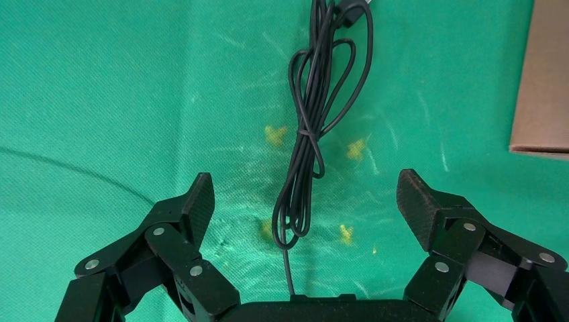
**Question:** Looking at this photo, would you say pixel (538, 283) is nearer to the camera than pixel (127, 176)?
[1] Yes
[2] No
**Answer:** 1

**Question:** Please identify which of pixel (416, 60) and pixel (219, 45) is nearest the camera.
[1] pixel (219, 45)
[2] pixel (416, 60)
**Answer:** 1

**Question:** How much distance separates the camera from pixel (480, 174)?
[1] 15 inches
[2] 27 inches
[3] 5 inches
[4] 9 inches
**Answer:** 4

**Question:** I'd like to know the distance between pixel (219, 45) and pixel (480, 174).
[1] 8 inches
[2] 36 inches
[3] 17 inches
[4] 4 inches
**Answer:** 1

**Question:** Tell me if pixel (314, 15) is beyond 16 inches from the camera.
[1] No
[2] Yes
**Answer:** 1

